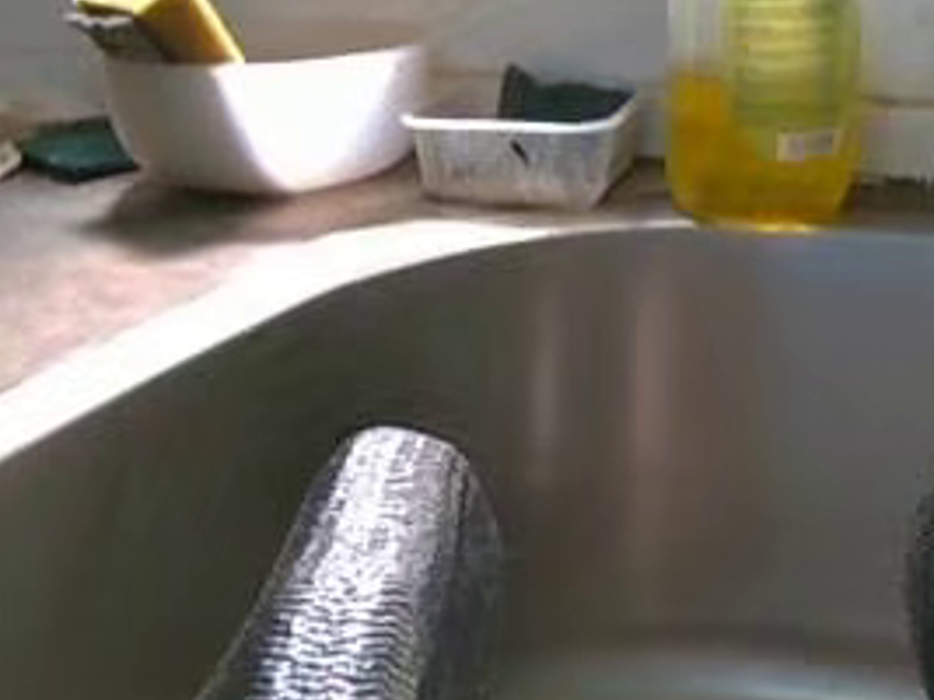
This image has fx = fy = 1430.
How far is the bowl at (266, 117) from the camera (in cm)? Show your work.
Actual span ≈ 12.1 cm
Opposite edges: (116, 131), (419, 104)
Span in the image = √((419 - 116)² + (131 - 104)²) = 304 px
Depth = focal length · actual span / span in the image = 1430 · 12.1 / 304 = 56.9 cm
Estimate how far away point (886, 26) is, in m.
0.546
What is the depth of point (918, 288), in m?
0.511
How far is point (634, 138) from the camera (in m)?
0.570
